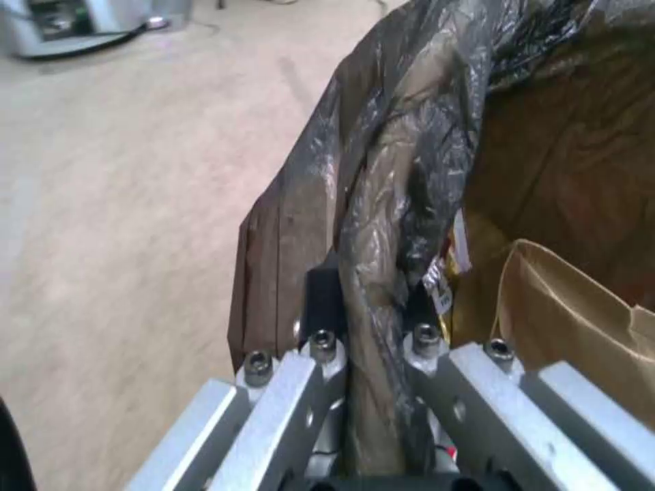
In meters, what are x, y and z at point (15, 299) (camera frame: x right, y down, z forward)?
(-0.603, 0.074, 0.638)

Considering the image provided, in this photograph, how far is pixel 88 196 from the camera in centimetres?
79.8

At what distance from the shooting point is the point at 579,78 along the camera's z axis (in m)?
0.16

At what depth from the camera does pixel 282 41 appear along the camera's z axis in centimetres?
127.7

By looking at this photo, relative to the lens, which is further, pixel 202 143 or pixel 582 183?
pixel 202 143

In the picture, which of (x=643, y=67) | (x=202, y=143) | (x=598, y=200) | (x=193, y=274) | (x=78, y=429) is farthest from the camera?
(x=202, y=143)

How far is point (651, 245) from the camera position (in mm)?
178

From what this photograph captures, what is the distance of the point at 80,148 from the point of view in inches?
35.55

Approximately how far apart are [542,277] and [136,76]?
1297 mm

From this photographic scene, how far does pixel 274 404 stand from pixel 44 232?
89.9 cm

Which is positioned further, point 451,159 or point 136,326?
point 136,326

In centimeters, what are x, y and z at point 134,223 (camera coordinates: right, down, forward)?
(-43.1, -4.2, 74.4)

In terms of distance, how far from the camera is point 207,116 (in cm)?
98.6

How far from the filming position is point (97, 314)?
61.6 centimetres

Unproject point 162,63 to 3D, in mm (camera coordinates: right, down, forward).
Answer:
(-585, -496, 1178)

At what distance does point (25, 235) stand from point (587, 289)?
0.98 meters

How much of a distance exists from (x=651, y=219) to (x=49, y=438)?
0.71 meters

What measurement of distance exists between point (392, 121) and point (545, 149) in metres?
0.14

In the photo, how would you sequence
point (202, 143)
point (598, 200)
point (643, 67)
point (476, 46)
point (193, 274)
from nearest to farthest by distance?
point (476, 46) < point (643, 67) < point (598, 200) < point (193, 274) < point (202, 143)

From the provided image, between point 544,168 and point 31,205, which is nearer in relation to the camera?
point 544,168

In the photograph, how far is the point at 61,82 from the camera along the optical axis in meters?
1.10

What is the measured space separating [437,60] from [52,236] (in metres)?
0.89

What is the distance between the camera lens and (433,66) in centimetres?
10.7
